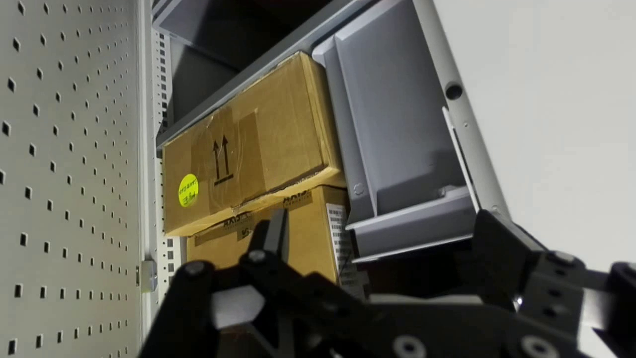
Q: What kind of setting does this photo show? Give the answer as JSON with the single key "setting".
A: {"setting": "metal shelving with a perforated panel"}
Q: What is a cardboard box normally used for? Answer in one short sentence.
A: It is used for packing, storing or shipping goods.
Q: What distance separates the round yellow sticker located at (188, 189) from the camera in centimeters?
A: 64.0
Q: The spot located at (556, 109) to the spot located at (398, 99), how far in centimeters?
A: 17.7
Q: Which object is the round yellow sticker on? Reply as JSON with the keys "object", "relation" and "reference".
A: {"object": "round yellow sticker", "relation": "on", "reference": "cardboard box"}
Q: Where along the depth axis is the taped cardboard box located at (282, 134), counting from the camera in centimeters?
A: 50.8
